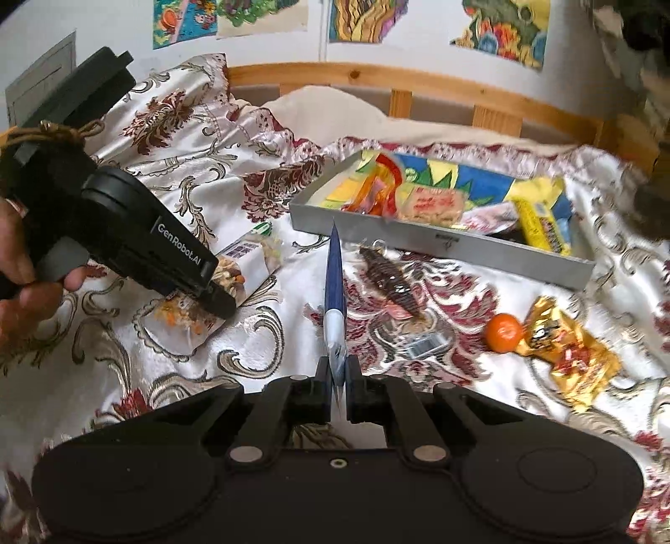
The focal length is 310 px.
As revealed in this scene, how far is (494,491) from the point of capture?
1.62 inches

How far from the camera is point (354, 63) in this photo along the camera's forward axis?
0.537 m

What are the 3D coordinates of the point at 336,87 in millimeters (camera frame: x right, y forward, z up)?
(-5, 574, 434)

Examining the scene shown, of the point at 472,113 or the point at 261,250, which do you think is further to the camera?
the point at 472,113

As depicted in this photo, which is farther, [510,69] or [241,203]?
[510,69]

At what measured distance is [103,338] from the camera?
178mm

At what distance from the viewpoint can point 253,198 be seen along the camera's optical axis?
37.8cm

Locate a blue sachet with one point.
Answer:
(334, 276)

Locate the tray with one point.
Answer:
(440, 243)

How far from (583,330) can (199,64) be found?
74.1cm

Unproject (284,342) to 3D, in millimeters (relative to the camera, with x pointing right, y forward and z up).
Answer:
(-40, 226, -39)

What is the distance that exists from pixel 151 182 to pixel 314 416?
0.376 metres

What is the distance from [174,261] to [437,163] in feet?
1.494

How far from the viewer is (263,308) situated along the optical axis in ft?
0.801

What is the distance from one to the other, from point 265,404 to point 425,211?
29.5 centimetres

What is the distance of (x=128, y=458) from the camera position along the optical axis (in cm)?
4.6

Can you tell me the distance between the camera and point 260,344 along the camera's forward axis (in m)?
0.224

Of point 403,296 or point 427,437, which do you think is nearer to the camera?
point 427,437

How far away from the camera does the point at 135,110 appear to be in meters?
0.377
